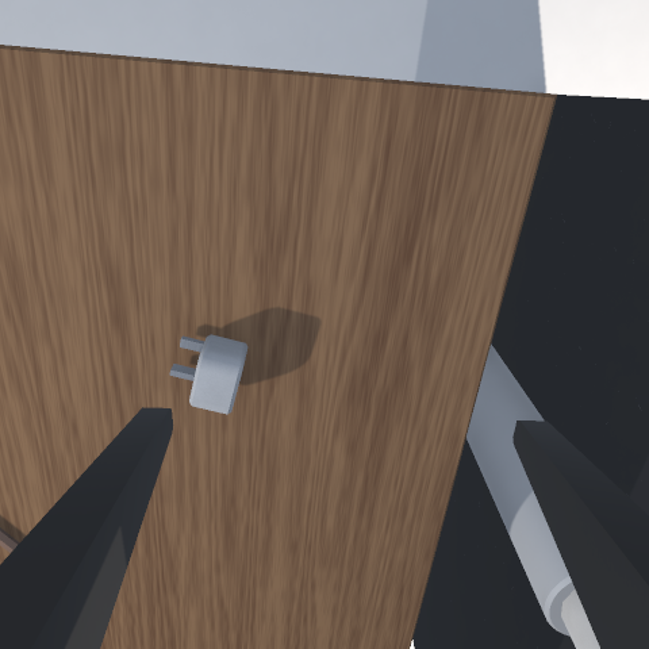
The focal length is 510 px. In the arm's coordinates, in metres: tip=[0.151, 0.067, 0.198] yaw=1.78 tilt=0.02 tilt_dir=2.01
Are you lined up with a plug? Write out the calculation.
Plug: at (214, 372)
Spot straight below the gripper: (324, 236)
Offset right in the image ≈ -0.063 m
Offset up in the image ≈ -0.075 m
Image right, in the arm's axes = (cos(yaw), sin(yaw)) = (cos(1.78), sin(1.78)) = (-0.208, 0.978)
Image up, in the arm's axes = (-sin(yaw), cos(yaw)) = (-0.978, -0.208)
Move = offset right × image right + offset up × image up = -0.063 × (-0.208, 0.978) + (-0.075) × (-0.978, -0.208) = (0.086, -0.046) m
New position = tip + move = (0.151, 0.067) + (0.086, -0.046) = (0.237, 0.021) m
Length of the move = √(0.086² + (-0.046)²) = 0.098 m
Lined up (within 0.02 m)? 0.098 ≥ 0.02, so no
